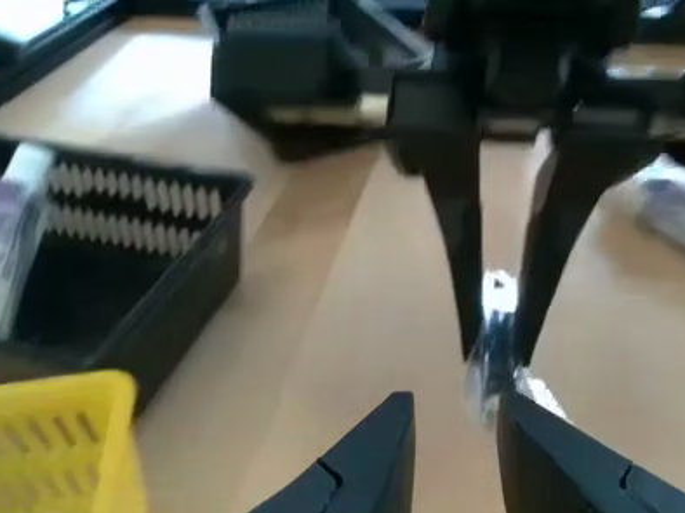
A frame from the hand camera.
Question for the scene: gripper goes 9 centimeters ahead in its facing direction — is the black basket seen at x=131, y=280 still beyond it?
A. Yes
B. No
A
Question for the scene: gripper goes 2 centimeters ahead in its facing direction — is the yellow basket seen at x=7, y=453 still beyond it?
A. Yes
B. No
A
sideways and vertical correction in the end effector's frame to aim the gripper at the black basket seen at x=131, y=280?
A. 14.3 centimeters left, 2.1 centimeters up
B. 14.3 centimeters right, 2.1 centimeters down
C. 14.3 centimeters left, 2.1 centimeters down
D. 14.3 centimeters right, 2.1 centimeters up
C
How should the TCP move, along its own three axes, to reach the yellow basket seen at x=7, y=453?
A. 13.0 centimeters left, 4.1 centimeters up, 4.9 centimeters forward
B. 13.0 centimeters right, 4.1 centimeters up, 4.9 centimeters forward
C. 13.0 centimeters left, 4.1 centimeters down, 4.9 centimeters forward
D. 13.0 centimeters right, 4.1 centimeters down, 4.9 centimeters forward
C
